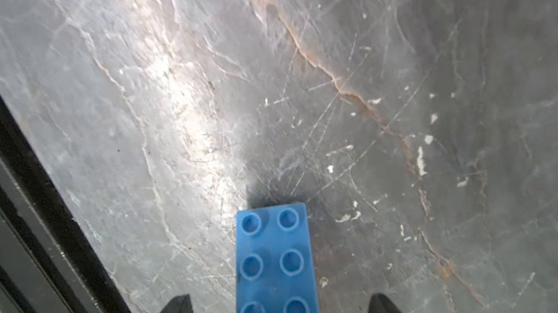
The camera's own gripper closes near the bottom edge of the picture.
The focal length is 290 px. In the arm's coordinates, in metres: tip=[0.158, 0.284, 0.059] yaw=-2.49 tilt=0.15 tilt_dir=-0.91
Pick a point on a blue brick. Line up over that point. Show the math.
Blue brick: pixel (276, 290)
Going straight down, the gripper lands at: (280, 276)
Error right in the image ≈ -0.002 m
Error up in the image ≈ -0.004 m
Image right, in the arm's axes = (cos(yaw), sin(yaw)) = (cos(-2.49), sin(-2.49)) = (-0.795, -0.606)
Image up, in the arm's axes = (-sin(yaw), cos(yaw)) = (0.606, -0.795)
Move = error right × image right + error up × image up = -0.002 × (-0.795, -0.606) + (-0.004) × (0.606, -0.795) = (-0.001, 0.004) m
Goal = tip + move = (0.158, 0.284) + (-0.001, 0.004) = (0.157, 0.288) m
Distance to move = √((-0.001)² + 0.004²) = 0.004 m
Lined up before the move (within 0.02 m)? 0.004 < 0.02, so yes
